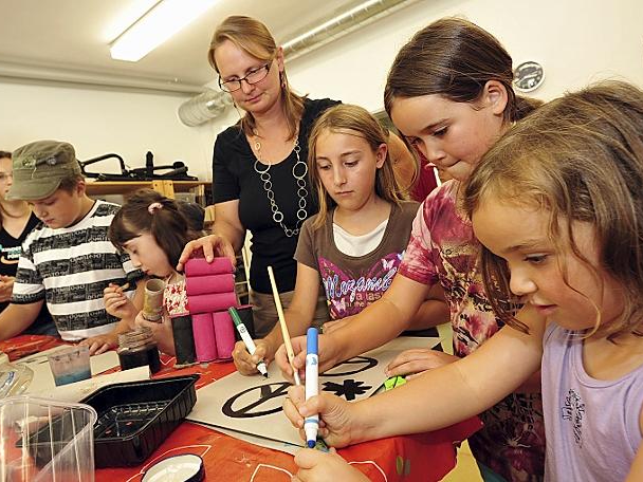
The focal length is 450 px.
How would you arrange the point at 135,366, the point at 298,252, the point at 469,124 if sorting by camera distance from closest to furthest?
the point at 469,124
the point at 135,366
the point at 298,252

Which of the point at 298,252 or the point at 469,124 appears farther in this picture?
the point at 298,252

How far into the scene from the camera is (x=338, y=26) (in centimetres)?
368

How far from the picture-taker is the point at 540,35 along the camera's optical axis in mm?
2909

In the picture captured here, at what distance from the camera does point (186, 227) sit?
176cm

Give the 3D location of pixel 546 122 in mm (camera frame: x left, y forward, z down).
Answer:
(-314, 625, -166)

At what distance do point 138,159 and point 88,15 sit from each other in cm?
183

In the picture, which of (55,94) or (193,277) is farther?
(55,94)

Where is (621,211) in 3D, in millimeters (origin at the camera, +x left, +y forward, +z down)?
(-361, 537, -35)

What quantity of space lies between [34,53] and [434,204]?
166 inches

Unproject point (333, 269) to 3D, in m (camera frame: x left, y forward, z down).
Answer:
(-0.04, 1.36, 0.08)

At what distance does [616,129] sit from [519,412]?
2.16ft

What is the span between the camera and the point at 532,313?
2.70 ft

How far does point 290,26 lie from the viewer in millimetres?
4063

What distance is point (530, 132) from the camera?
0.63 meters

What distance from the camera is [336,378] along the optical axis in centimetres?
94

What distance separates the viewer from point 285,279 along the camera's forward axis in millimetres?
1668

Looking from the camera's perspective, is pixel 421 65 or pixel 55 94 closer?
pixel 421 65

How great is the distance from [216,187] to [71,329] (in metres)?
0.86

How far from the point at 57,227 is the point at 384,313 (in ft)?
5.17

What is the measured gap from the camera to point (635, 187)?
0.54 m

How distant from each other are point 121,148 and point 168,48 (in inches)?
50.7

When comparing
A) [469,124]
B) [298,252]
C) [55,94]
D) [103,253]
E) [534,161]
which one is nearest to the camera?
[534,161]
